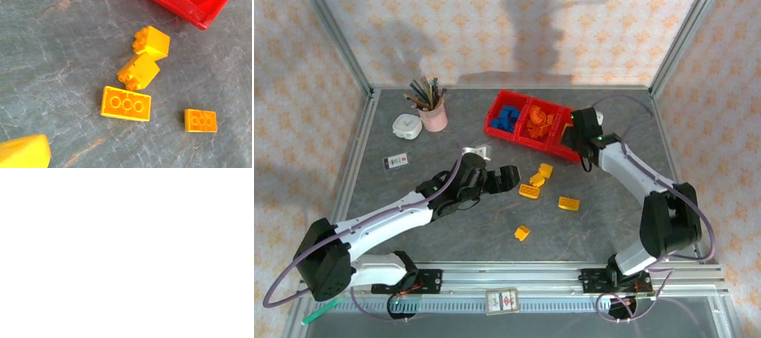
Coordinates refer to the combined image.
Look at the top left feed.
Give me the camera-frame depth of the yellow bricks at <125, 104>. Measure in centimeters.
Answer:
25.2
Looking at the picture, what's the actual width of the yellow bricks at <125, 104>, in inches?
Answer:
1.3
